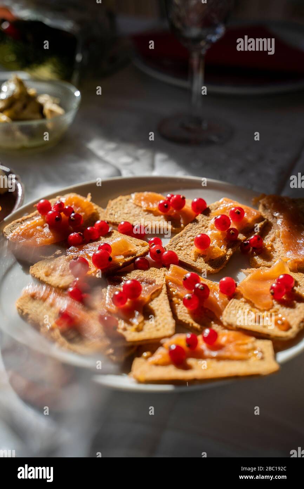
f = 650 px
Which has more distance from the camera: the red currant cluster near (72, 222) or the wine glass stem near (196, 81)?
the wine glass stem
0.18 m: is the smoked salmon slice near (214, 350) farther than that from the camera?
yes
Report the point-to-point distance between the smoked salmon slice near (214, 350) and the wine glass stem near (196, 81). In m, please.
0.33 m
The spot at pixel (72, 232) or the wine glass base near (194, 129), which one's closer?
the spot at pixel (72, 232)
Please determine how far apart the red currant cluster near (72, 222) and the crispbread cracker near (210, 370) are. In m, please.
0.15 m
